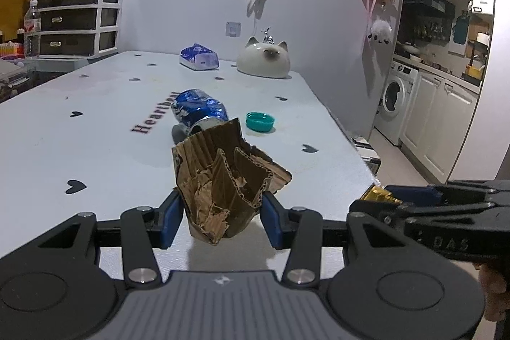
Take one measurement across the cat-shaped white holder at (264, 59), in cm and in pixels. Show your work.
True size ≈ 16.7 cm
Opposite edges: (239, 53), (290, 60)
Size in pixels = sqrt((290 - 239)^2 + (60 - 53)^2) = 51 px
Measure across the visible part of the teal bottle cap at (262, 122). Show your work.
True size ≈ 4.8 cm
Opposite edges: (245, 120), (274, 124)
Size in pixels = sqrt((274 - 245)^2 + (124 - 120)^2) = 29 px
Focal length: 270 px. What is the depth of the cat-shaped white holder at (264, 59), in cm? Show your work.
Distance = focal length * true size / size in pixels = 270 * 16.7 / 51 = 88.4 cm
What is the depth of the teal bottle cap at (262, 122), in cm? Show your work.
Distance = focal length * true size / size in pixels = 270 * 4.8 / 29 = 44.7 cm
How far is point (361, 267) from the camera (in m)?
0.059
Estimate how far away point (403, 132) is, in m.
2.256
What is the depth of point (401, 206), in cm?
14.1
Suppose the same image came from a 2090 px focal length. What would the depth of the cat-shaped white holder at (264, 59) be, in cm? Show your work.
Distance = focal length * true size / size in pixels = 2090 * 16.7 / 51 = 684.4 cm
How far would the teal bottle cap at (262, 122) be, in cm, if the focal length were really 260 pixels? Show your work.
Distance = focal length * true size / size in pixels = 260 * 4.8 / 29 = 43.0 cm
